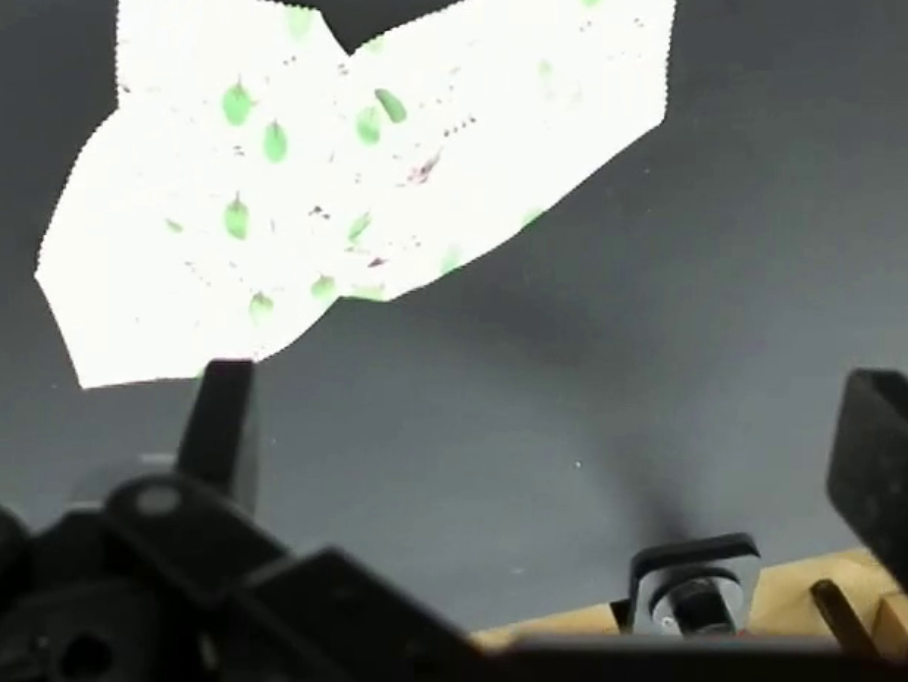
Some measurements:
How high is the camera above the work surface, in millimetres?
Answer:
The lens's height over the work surface is 399 mm.
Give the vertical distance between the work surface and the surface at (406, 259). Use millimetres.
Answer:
Relative to the work surface, the height of the surface at (406, 259) is 31 mm.
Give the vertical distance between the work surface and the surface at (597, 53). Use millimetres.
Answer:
Relative to the work surface, the height of the surface at (597, 53) is 0 mm.
